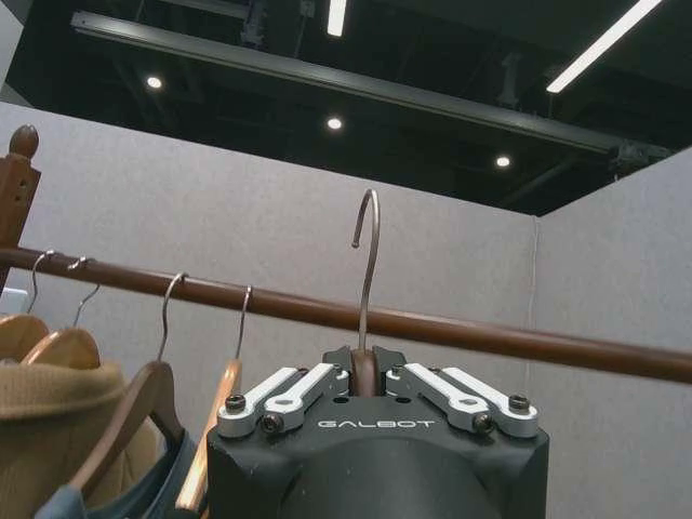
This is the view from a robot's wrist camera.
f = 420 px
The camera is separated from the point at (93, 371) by 0.4 m.
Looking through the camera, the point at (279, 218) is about 2.1 m away.
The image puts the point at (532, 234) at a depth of 2.2 m.
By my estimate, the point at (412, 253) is 2.1 m from the camera.
